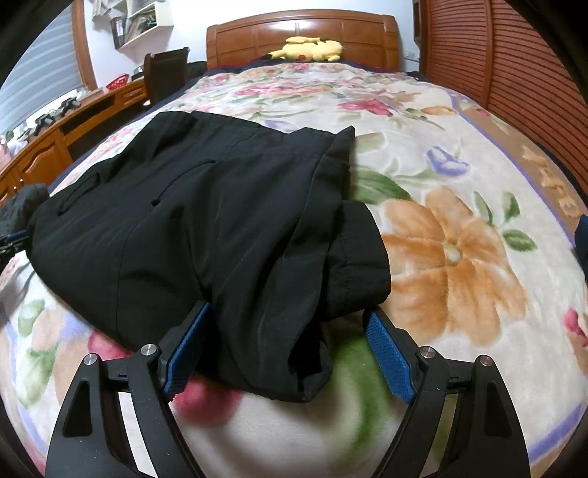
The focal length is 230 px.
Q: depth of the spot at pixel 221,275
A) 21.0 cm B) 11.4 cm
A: B
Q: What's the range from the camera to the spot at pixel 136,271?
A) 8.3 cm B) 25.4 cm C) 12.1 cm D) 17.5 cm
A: C
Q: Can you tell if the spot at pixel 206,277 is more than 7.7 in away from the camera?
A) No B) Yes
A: A
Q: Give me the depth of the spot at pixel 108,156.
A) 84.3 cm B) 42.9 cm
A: B
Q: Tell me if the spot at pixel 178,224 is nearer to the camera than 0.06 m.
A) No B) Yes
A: A
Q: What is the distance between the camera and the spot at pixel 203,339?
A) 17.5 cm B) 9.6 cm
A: B
